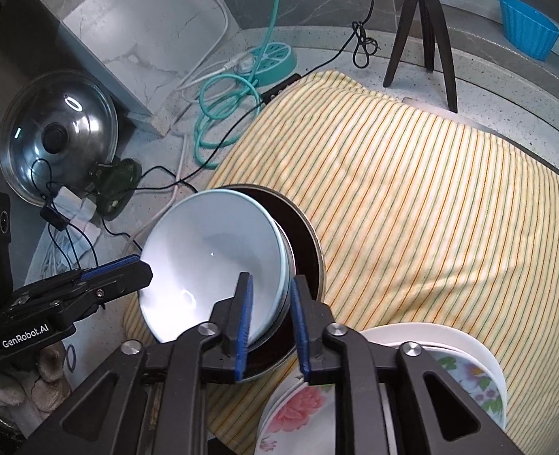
Operator: Is point (422,204) nearer to the point the photo was taken from than point (120,197)? (Y/N)
Robot: Y
Operator: Which would the camera see as farther away: point (344,250) or point (85,239)?
Robot: point (85,239)
Operator: depth from camera for point (382,282)
Use inches. Leave out the unit.
Robot: 7.4
